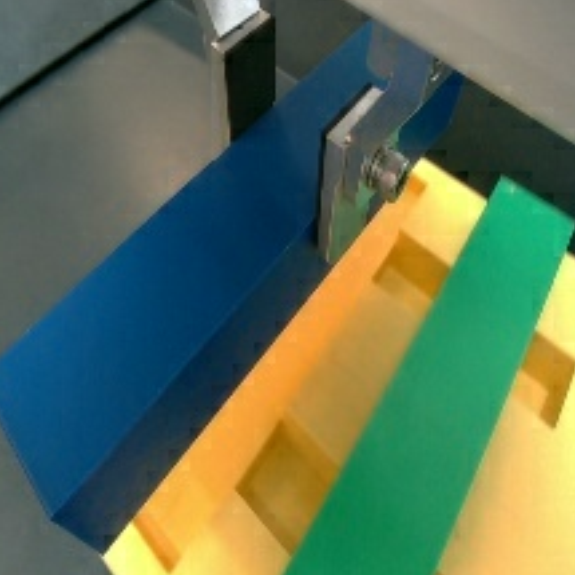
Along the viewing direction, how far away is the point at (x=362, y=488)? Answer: Its depth is about 5.7 inches.
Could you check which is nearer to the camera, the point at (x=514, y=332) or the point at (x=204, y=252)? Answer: The point at (x=204, y=252) is closest.
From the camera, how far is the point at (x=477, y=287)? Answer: 7.2 inches, roughly.
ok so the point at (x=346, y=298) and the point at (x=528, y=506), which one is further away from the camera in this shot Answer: The point at (x=346, y=298), it's more distant.
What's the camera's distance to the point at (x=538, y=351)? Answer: Roughly 8.4 inches from the viewpoint.
